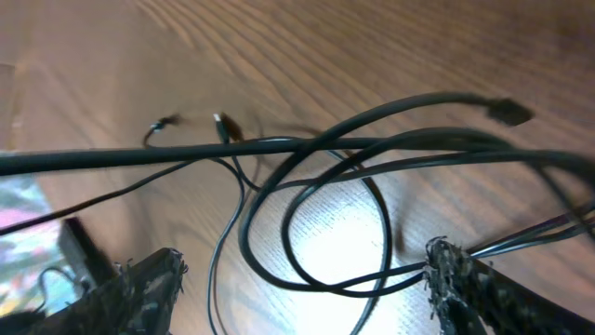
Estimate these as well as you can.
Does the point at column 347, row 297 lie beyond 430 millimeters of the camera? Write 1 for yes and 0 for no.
0
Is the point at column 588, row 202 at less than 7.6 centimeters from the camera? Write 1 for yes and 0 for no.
0
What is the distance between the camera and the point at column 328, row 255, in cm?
27.0 centimeters.
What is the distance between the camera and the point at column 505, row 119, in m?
0.195 meters.
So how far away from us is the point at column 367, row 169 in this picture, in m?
0.242 meters.
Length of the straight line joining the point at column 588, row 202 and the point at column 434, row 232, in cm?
8.7 centimeters.
